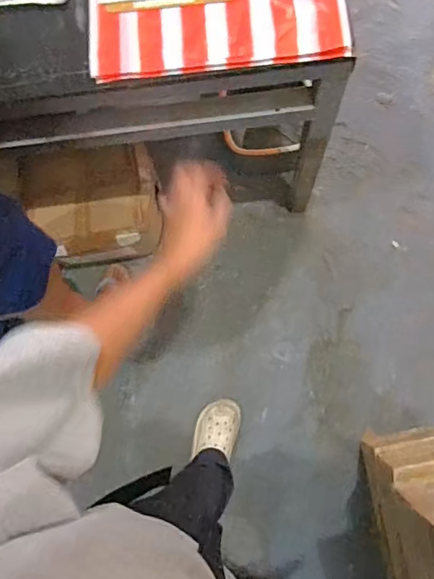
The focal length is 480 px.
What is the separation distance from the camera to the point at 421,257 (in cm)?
147.2

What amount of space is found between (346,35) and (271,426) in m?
1.072

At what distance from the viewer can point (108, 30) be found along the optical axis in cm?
72.9

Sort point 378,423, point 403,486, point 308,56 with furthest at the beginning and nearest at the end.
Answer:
point 378,423 > point 403,486 > point 308,56

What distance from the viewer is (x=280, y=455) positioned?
1.428 metres

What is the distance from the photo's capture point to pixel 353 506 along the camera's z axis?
1401 millimetres

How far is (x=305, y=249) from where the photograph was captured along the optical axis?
1.533 metres

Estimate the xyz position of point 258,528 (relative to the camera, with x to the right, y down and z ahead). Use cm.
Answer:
(11.6, 61.9, 139.3)

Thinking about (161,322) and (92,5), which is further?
(161,322)

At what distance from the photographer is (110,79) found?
72.3 cm

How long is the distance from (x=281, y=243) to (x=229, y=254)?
17.3 centimetres

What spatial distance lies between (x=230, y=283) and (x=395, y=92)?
898 millimetres

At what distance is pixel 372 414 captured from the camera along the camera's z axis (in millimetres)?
1438

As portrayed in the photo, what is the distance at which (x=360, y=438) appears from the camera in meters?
1.421

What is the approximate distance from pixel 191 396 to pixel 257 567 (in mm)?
453

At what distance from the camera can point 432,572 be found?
88.3 cm

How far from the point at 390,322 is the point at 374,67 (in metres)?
0.903

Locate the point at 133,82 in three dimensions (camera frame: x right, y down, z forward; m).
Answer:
(-0.132, -0.331, 0.739)

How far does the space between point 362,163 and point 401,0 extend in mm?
692

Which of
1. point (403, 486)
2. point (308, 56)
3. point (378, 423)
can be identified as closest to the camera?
point (308, 56)

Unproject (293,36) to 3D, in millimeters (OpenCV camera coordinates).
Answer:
(118, -388, 690)

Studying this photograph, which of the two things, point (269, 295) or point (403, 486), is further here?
point (269, 295)
